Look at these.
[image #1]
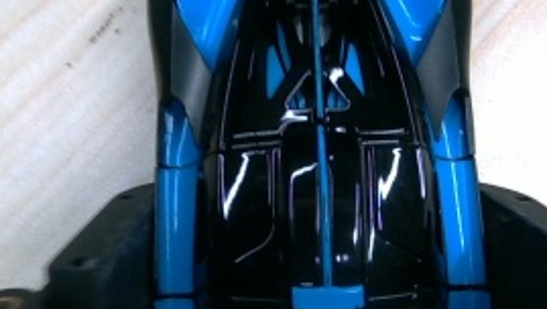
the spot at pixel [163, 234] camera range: 8 cm
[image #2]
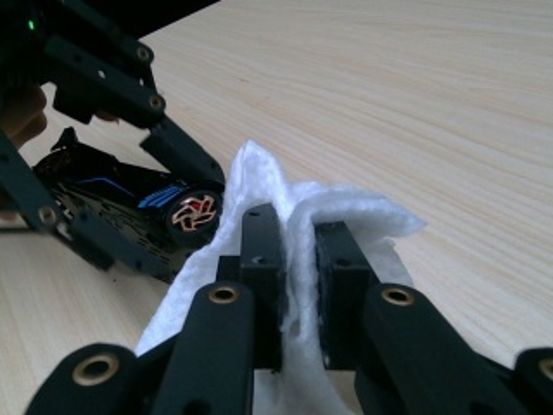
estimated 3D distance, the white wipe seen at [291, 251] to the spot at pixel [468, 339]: 10 cm
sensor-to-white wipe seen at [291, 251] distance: 9 cm
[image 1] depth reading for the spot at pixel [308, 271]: 7 cm
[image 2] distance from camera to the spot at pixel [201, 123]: 30 cm
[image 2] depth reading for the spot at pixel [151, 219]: 14 cm
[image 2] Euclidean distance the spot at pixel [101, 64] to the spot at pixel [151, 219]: 7 cm
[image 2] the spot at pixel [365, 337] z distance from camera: 7 cm
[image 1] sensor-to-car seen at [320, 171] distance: 7 cm
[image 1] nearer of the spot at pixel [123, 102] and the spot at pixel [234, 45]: The spot at pixel [234, 45]
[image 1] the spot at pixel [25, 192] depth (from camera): 11 cm
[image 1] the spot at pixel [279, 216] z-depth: 7 cm
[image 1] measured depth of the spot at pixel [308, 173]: 7 cm
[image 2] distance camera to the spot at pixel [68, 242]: 14 cm
